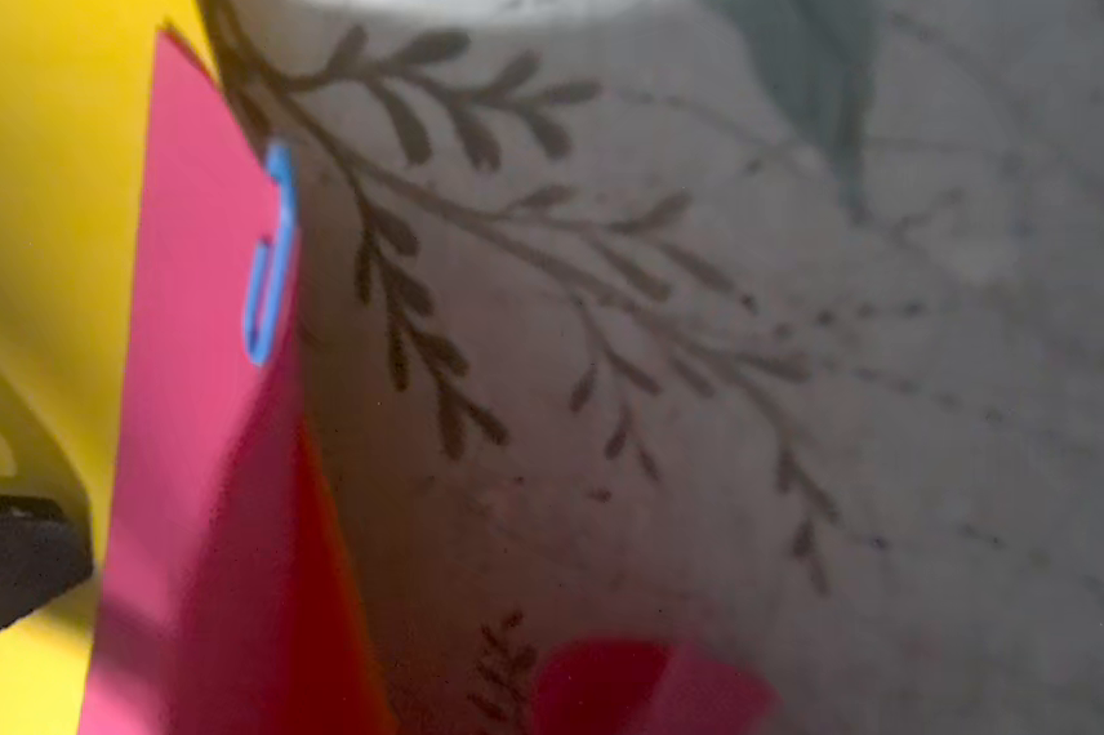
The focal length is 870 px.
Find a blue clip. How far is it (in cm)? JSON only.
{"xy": [268, 275], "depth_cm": 9.3}
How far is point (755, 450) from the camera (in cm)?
7.1
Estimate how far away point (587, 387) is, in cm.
7.8
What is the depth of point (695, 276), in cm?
7.0
